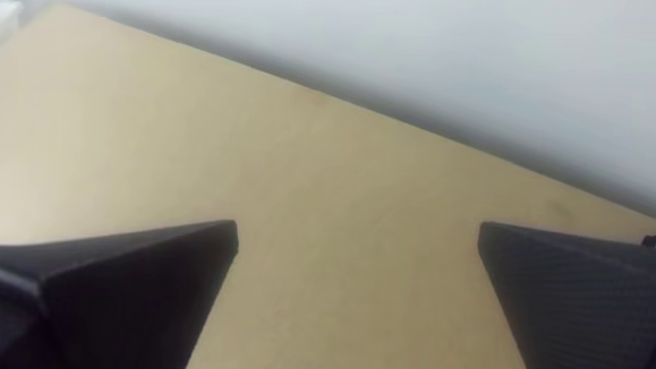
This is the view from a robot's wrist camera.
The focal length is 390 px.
How far off is the spot at pixel [184, 121] from whoever took this picture?
approx. 408 mm

Say the depth of the spot at pixel [227, 172].
approx. 372 mm

Let me check the distance from the spot at pixel [197, 187] to the spot at pixel [625, 164].
approx. 548 mm

